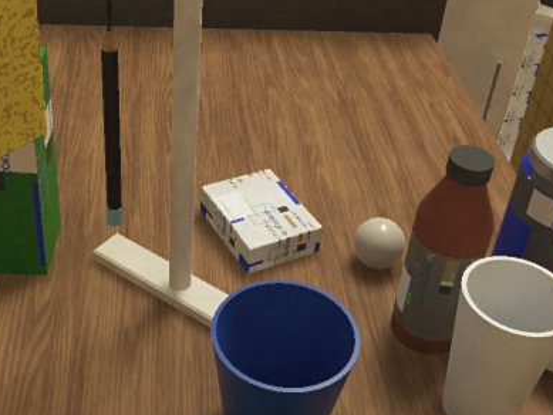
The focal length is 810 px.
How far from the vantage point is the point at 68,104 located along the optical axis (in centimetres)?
85.2

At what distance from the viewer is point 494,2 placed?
1.292m

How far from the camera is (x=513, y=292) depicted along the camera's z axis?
21.92 inches

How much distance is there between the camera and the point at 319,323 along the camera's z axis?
0.542m

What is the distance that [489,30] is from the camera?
1.321 metres

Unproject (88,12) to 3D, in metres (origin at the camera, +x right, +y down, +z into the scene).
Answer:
(-0.234, -0.243, 0.990)

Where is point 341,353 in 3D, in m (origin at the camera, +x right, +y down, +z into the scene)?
(0.042, 0.093, 0.525)

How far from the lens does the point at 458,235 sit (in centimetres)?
55.2

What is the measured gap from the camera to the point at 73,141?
80.0 cm

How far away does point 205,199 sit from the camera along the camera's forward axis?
714 millimetres

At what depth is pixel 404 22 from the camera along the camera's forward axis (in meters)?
1.051
